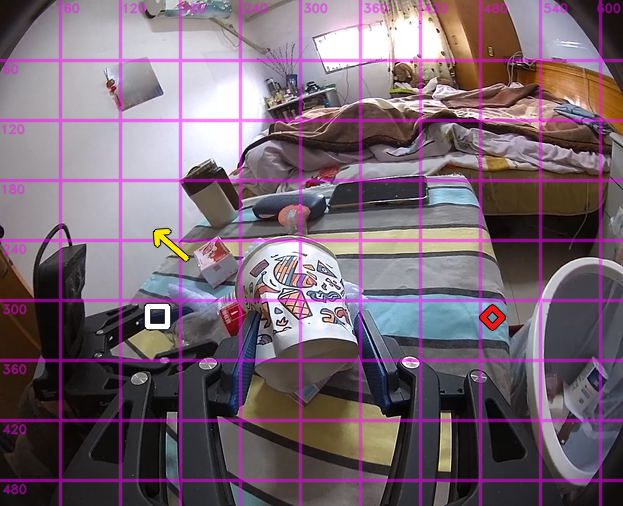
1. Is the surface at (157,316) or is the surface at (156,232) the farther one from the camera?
the surface at (156,232)
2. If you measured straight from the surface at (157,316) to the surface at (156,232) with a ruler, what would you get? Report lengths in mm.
1371 mm
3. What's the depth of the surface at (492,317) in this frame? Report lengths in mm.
151 mm
